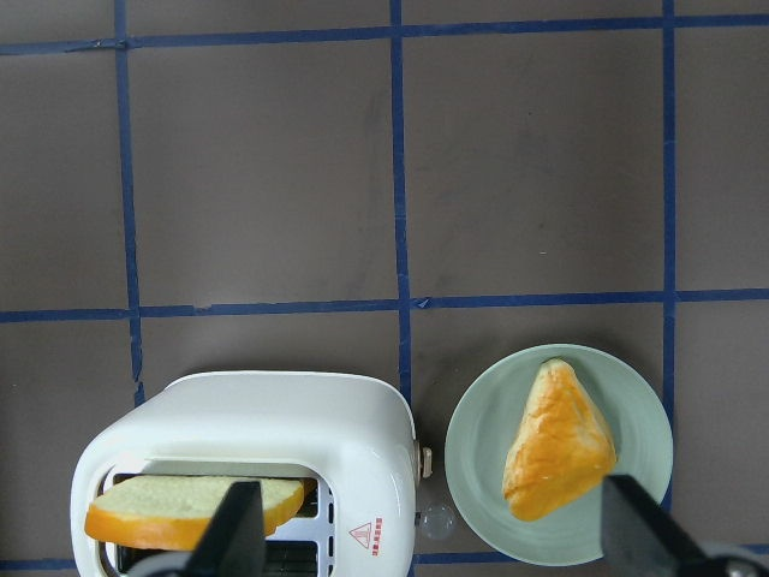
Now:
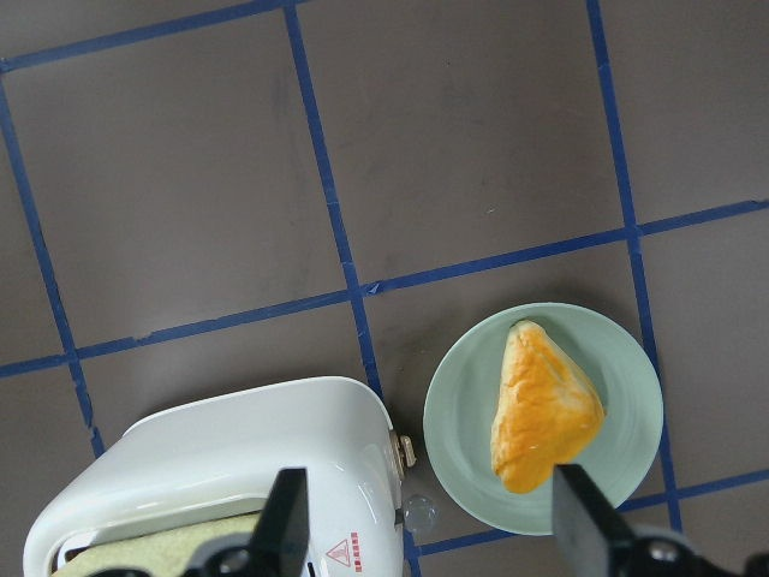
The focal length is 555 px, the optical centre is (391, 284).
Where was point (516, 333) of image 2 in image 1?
[547, 369]
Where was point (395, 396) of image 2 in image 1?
[424, 407]
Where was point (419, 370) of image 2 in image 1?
[449, 387]
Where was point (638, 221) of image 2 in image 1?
[677, 288]
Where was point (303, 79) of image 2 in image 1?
[396, 104]
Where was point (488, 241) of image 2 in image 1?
[535, 279]
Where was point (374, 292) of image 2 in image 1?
[422, 307]
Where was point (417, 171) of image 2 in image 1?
[483, 204]
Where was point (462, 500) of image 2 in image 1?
[467, 517]
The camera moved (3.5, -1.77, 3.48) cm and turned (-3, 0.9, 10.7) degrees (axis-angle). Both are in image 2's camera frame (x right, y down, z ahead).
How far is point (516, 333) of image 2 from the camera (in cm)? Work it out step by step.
Match in image 1: (547, 369)
Lens distortion: small
Without the rotation = (547, 369) rotated by (3, -0.9, -10.7) degrees = (547, 310)
Shift in x = 547 − 516 = 31 px
Pixels from centre = 547 − 391 = 156 px
Depth = (focal length × move right − pixels from centre × move ahead) ÷ shift = (555 × 3.5 − 156 × 3.48) ÷ 31 = (1942.5 − 542.88) ÷ 31 = 1399.62 ÷ 31 = 45.1 cm
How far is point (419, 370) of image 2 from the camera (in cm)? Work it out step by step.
Match in image 1: (449, 387)
Lens distortion: small
Without the rotation = (449, 387) rotated by (3, -0.9, -10.7) degrees = (455, 346)
Shift in x = 455 − 419 = 36 px
Pixels from centre = 455 − 391 = 64 px
Depth = (focal length × move right − pixels from centre × move ahead) ÷ shift = (555 × 3.5 − 64 × 3.48) ÷ 36 = (1942.5 − 222.72) ÷ 36 = 1719.78 ÷ 36 = 47.8 cm
